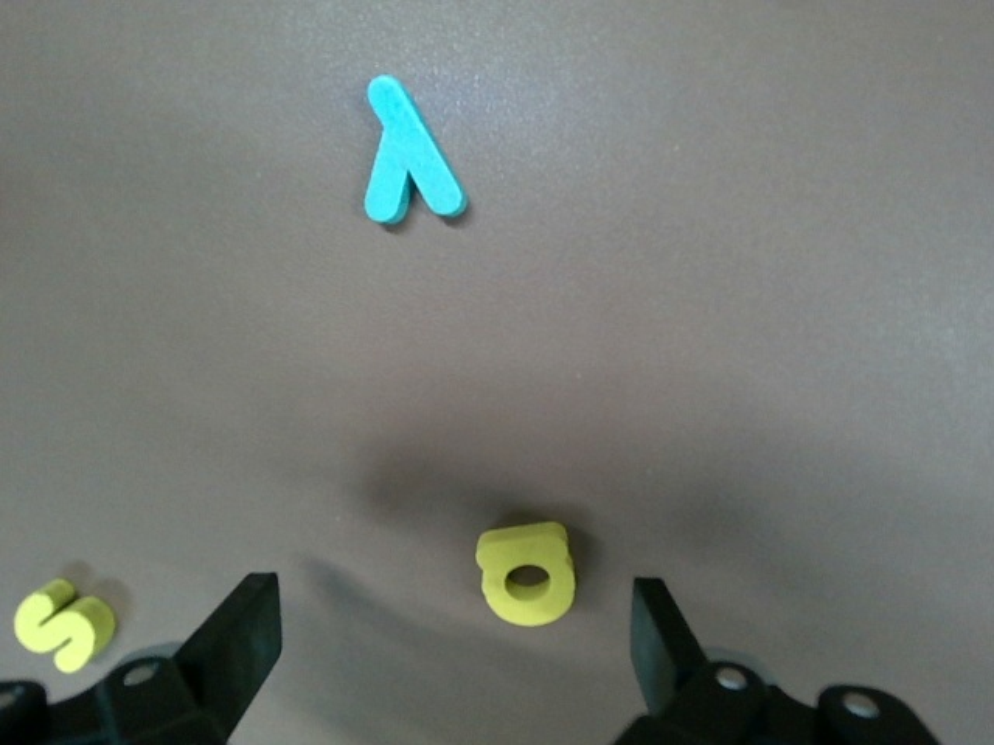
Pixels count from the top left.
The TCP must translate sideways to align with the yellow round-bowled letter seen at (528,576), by 1.8cm to the right.
